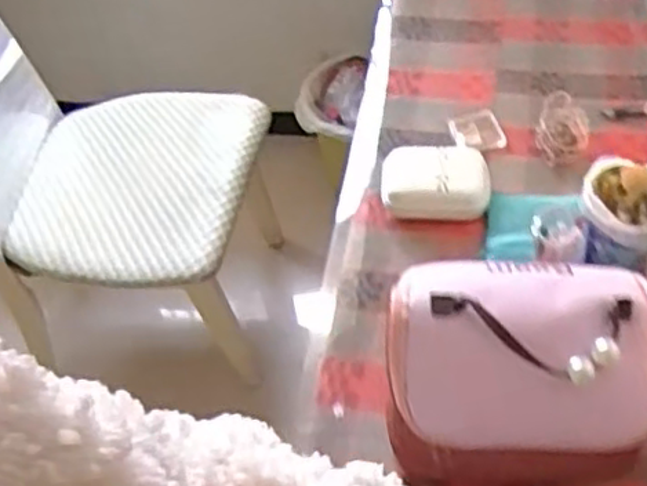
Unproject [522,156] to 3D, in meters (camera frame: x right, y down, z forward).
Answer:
(0.258, -0.111, 1.038)

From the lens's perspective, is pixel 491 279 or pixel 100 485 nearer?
pixel 100 485

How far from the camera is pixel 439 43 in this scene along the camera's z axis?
1220 mm

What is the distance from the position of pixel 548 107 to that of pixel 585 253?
0.947 feet

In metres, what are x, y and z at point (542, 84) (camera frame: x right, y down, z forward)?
(0.309, -0.222, 1.121)

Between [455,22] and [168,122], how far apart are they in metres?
0.61

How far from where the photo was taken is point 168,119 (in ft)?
5.24

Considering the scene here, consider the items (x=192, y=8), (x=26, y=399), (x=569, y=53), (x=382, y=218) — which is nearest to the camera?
(x=26, y=399)

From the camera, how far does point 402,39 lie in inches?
48.33

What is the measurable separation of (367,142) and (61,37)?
85.8cm

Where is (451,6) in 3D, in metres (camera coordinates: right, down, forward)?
(0.204, -0.374, 1.267)

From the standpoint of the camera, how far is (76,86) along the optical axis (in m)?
2.07

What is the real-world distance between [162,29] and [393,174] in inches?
44.35

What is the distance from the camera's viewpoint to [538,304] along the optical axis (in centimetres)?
68.1

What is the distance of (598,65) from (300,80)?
99.0cm

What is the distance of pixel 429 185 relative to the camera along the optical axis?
957 mm

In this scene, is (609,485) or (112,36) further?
(112,36)

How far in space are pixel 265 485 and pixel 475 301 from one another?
339 millimetres

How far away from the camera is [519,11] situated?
4.066 feet

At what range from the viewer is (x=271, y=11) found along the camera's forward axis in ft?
6.11

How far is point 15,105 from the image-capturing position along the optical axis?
1.50m

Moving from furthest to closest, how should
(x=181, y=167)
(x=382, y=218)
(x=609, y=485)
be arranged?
(x=181, y=167) > (x=382, y=218) > (x=609, y=485)

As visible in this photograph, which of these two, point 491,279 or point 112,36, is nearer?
point 491,279
